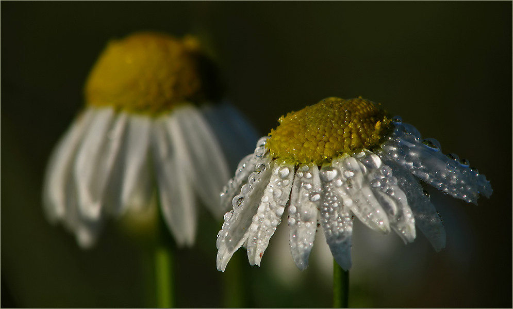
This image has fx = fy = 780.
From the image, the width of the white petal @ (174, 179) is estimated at 0.3 cm.
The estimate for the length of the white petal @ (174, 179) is 1.1 cm.
